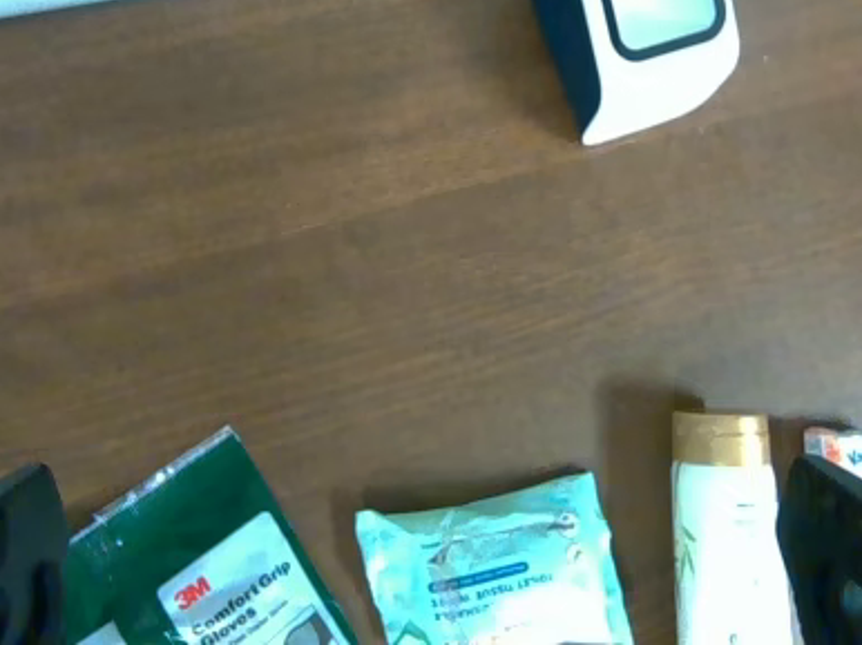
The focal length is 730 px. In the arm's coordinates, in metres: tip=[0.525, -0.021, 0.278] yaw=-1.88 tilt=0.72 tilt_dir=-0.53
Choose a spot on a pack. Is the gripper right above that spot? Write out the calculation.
Pack: at (492, 570)
Going straight down, the gripper lands at: (319, 441)
Gap right in the image ~ 0.081 m
Gap up in the image ~ -0.058 m
Image right, in the arm's axes = (cos(yaw), sin(yaw)) = (cos(-1.88), sin(-1.88)) = (-0.304, -0.953)
Image up, in the arm's axes = (-sin(yaw), cos(yaw)) = (0.953, -0.304)
Move = gap right * image right + gap up * image up = 0.081 * (-0.304, -0.953) + (-0.058) * (0.953, -0.304) = (-0.080, -0.060) m
New position = tip + move = (0.525, -0.021) + (-0.080, -0.060) = (0.445, -0.081) m
Distance to move = sqrt((-0.080)**2 + (-0.060)**2) = 0.100 m
Lined up (within 0.02 m)? 0.100 >= 0.02, so no
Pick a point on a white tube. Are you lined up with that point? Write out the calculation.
White tube: at (733, 599)
Going straight down, the gripper lands at: (319, 441)
Gap right in the image ~ 0.205 m
Gap up in the image ~ -0.075 m
Image right, in the arm's axes = (cos(yaw), sin(yaw)) = (cos(-1.88), sin(-1.88)) = (-0.304, -0.953)
Image up, in the arm's axes = (-sin(yaw), cos(yaw)) = (0.953, -0.304)
Move = gap right * image right + gap up * image up = 0.205 * (-0.304, -0.953) + (-0.075) * (0.953, -0.304) = (-0.134, -0.173) m
New position = tip + move = (0.525, -0.021) + (-0.134, -0.173) = (0.391, -0.194) m
Distance to move = sqrt((-0.134)**2 + (-0.173)**2) = 0.219 m
Lined up (within 0.02 m)? 0.219 >= 0.02, so no
